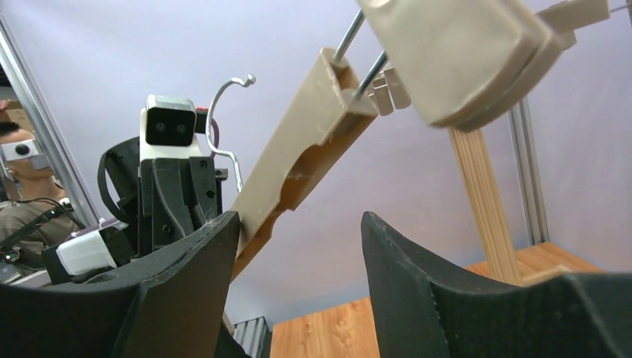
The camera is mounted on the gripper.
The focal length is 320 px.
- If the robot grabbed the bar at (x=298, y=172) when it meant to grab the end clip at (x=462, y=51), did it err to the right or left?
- Left
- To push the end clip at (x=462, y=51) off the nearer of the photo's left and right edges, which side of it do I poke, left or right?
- Left
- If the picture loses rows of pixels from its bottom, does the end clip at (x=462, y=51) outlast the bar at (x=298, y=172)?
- Yes
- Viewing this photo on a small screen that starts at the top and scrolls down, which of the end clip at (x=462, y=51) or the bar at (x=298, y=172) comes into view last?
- The bar
